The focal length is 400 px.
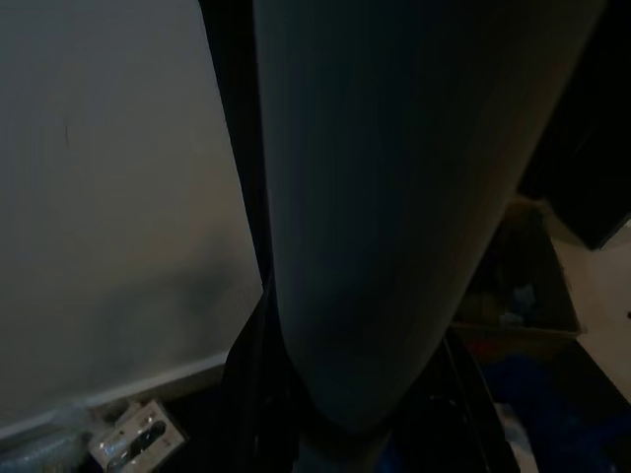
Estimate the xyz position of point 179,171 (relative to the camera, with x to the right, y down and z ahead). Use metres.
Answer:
(-0.133, -0.059, 0.380)

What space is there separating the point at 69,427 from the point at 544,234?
938 mm

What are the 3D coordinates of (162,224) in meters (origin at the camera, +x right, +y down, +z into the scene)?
(-0.167, -0.011, 0.421)

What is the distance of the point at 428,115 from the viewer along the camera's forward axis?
0.144 ft

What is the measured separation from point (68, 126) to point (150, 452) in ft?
1.89

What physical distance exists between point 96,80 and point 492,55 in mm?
327

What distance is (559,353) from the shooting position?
2.792ft

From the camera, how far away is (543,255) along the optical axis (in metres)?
0.82

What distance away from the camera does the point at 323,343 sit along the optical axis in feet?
0.20

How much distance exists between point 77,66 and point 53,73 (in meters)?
0.02

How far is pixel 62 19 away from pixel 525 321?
2.938ft

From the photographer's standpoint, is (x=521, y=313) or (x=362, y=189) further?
(x=521, y=313)

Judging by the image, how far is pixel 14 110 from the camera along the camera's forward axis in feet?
0.95

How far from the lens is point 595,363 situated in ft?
2.74

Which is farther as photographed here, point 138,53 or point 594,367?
point 594,367

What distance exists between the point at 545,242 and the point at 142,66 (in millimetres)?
804

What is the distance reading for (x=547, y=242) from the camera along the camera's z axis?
2.667 feet

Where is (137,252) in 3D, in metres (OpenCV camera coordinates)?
(-0.202, 0.020, 0.442)

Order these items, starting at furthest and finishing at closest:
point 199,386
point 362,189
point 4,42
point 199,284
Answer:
point 199,386, point 199,284, point 4,42, point 362,189

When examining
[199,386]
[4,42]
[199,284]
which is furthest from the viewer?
[199,386]

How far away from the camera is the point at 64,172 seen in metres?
0.34

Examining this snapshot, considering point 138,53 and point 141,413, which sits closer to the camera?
point 138,53

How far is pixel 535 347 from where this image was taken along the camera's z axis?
0.78 m
